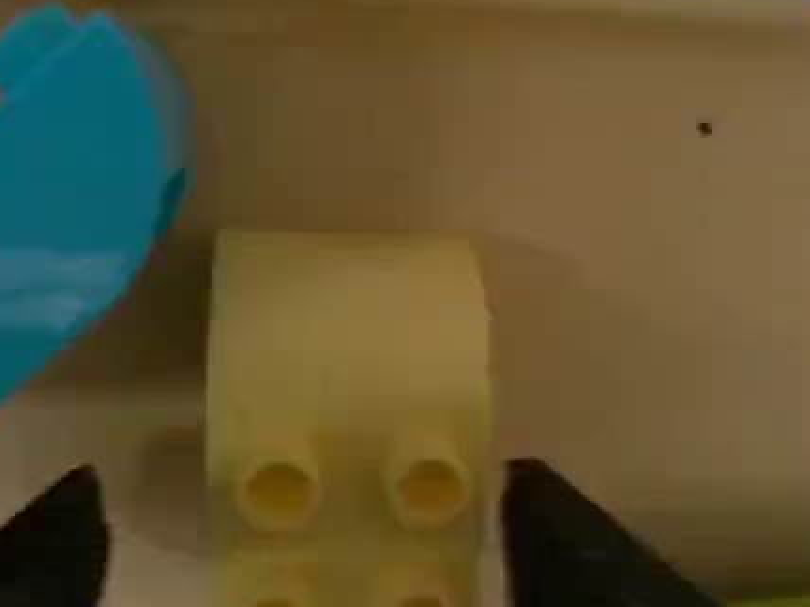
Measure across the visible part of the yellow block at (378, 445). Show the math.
Actual size ≈ 3.2 cm
Endpoints: (205, 445), (493, 445)
Size in the image = 493 - 205 = 288 px
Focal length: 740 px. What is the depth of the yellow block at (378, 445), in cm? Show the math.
Distance = focal length * actual size / size in the image = 740 * 3.2 / 288 = 8.2 cm
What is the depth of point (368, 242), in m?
0.094
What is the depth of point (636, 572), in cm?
6.5
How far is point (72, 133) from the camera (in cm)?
6.3
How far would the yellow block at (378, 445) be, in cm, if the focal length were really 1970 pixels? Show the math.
Distance = focal length * actual size / size in the image = 1970 * 3.2 / 288 = 21.9 cm
